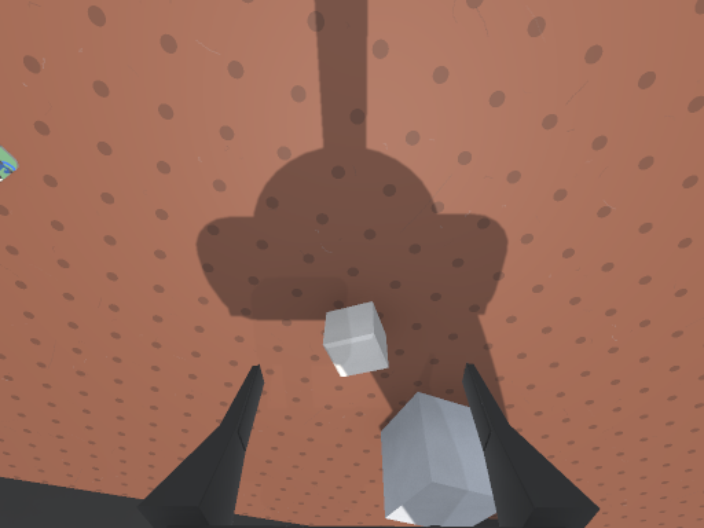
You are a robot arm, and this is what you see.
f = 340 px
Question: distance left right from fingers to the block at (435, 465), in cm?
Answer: right 3.7 centimeters

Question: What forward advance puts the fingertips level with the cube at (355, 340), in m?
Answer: roughly 0.010 meters

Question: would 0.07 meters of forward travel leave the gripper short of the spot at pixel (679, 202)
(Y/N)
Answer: N

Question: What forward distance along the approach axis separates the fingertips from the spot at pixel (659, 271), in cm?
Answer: roughly 3.1 centimeters

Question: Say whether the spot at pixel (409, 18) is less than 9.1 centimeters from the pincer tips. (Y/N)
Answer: N

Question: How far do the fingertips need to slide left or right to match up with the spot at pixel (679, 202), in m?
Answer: right 0.122 meters

